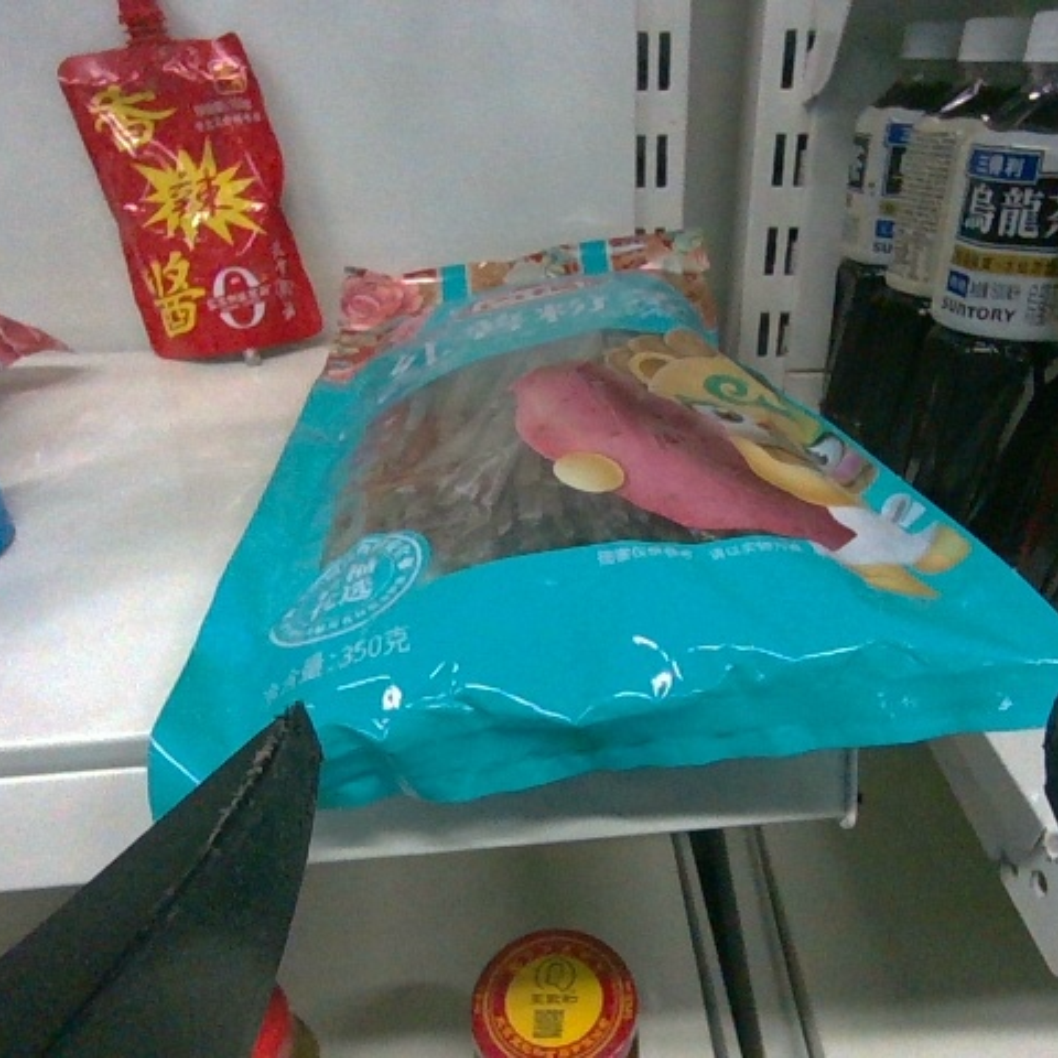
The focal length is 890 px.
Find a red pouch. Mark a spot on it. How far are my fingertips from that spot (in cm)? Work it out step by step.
Where the fingertips would meet: pixel (677, 751), depth ≈ 10.0 cm
Red pouch: pixel (184, 199), depth ≈ 43.7 cm
Ahead = object depth - fingertip depth = 43.7 - 10.0 = 33.7 cm
Right of the fingertips ≈ -21.5 cm
Down from the fingertips ≈ -19.7 cm
Total distance = √(ahead² + right² + down²) = √(33.7² + (-21.5)² + (-19.7)²) = 44.6 cm
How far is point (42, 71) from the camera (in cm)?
42.2
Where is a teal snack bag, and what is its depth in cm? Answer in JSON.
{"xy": [600, 554], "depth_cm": 20.8}
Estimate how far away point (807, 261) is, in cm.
51.0
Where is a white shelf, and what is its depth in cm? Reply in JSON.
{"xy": [73, 574], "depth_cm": 28.7}
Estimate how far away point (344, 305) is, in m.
0.47
